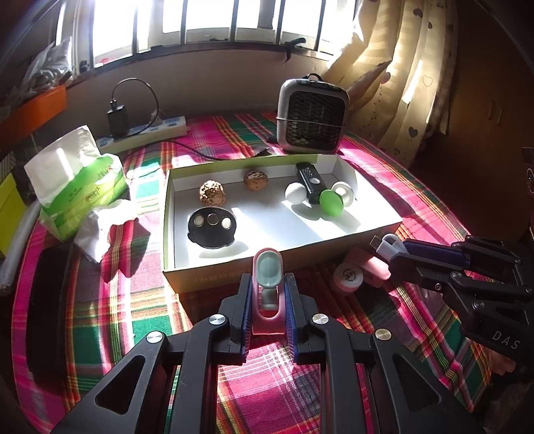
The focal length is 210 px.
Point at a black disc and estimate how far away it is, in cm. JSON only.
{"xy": [211, 227], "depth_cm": 18.6}
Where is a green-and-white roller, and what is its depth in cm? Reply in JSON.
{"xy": [331, 202], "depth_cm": 22.2}
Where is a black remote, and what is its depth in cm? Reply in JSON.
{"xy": [309, 182], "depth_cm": 24.4}
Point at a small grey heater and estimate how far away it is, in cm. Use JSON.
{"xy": [312, 115], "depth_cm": 29.1}
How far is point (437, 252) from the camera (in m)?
0.108
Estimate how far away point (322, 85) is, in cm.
26.1
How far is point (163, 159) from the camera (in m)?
0.303
